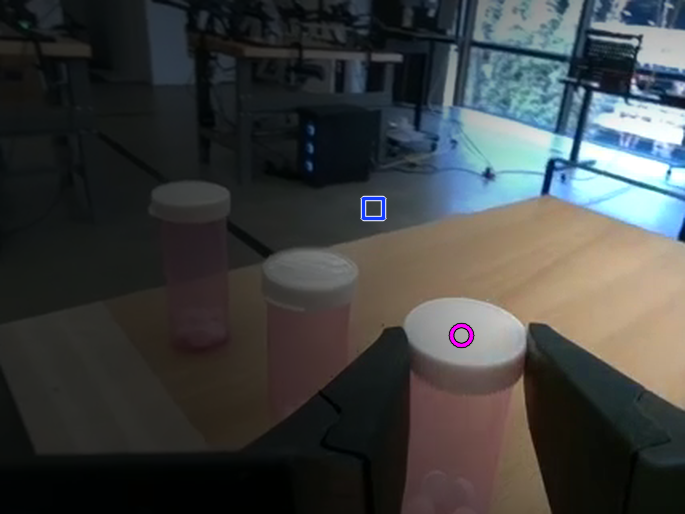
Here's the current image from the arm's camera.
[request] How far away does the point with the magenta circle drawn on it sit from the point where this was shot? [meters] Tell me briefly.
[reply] Close to 0.10 metres.
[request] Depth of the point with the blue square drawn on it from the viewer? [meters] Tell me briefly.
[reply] 3.08 metres from the camera.
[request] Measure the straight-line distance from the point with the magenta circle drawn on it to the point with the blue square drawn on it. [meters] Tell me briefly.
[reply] roughly 3.00 metres
